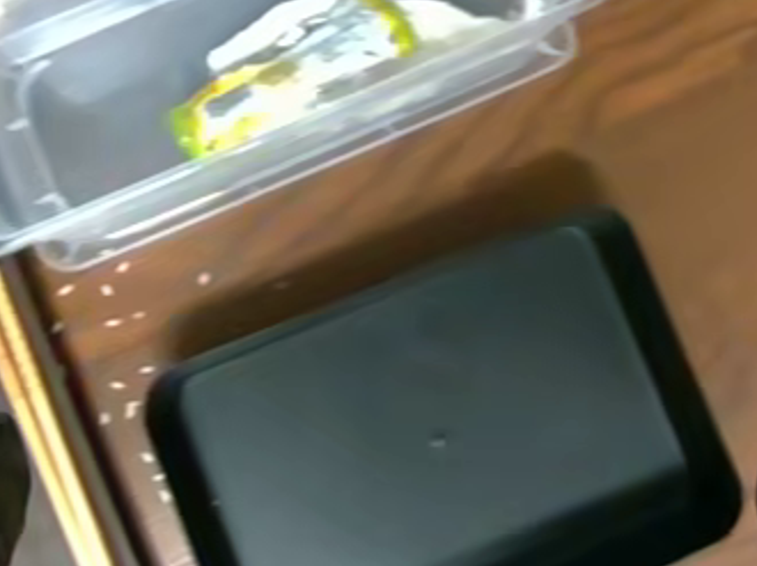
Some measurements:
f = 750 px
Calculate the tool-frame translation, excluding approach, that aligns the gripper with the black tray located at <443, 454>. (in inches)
The gripper should go 1.2 inches to the right and 8.6 inches down.
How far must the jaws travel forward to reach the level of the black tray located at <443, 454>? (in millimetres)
242 millimetres more.
